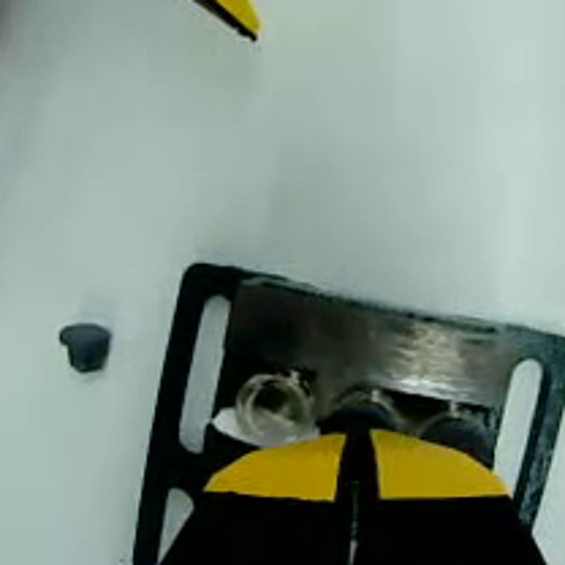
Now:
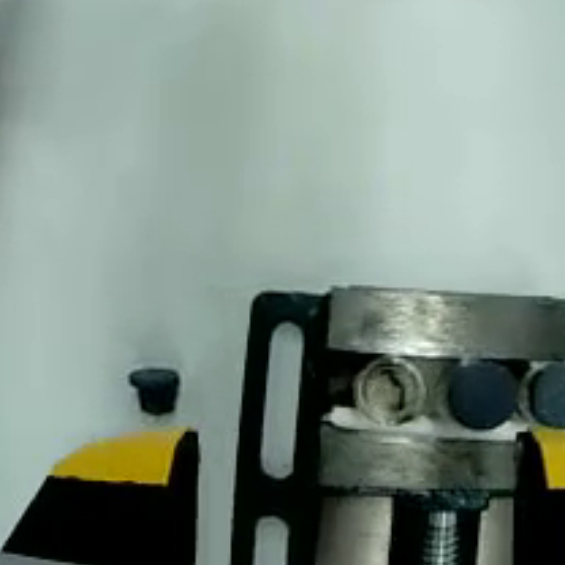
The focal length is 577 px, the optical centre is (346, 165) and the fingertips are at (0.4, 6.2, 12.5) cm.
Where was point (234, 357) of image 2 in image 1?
[163, 326]
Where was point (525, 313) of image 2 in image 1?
[448, 344]
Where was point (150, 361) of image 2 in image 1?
[86, 316]
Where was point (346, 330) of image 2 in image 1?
[245, 334]
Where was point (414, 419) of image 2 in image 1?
[292, 434]
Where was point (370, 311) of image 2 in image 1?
[274, 319]
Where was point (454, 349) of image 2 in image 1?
[355, 372]
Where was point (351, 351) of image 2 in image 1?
[247, 357]
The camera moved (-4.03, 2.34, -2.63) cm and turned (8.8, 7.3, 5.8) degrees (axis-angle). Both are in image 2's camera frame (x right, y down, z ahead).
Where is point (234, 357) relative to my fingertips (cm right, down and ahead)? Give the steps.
Same point in image 1: (163, 326)
Lens distortion: large, but it has little effect on this depth
Corrected for the turn = (163, 326) rotated by (-8.8, -7.3, -5.8) degrees = (88, 462)
Parallax in x = 88 - 234 = -146 px
Pixels from centre = 88 - 346 = -258 px
Depth = (focal length * move right - pixels from centre * move ahead) / parallax = (577 * (-4.03) - (-258) * (-2.63)) / (-146) = (-2325.31 - 678.54) / (-146) = -3003.85 / (-146) = 20.6 cm
Right of the camera: about -4.2 cm
Down from the camera: about 7.2 cm
Offset = (right, down, depth) - fingertips = (-4.2, 7.2, 20.6) - (0.4, 6.2, 12.5) = (-4.6, 1.0, 8.1) cm
Between the fingers? no
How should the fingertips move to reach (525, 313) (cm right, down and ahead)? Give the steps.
Same point in image 1: (448, 344)
Lens distortion: large, but it has little effect on this depth
Corrected for the turn = (448, 344) rotated by (-8.8, -7.3, -5.8) degrees = (400, 434)
Parallax in x = 400 - 525 = -125 px
Pixels from centre = 400 - 346 = 54 px
Depth = (focal length * move right - pixels from centre * move ahead) / parallax = (577 * (-4.03) - 54 * (-2.63)) / (-125) = (-2325.31 - (-142.02)) / (-125) = -2183.29 / (-125) = 17.5 cm
Right of the camera: about 5.8 cm
Down from the camera: about 4.8 cm
Offset = (right, down, depth) - fingertips = (5.8, 4.8, 17.5) - (0.4, 6.2, 12.5) = (5.4, -1.4, 5.0) cm
Between the fingers? no
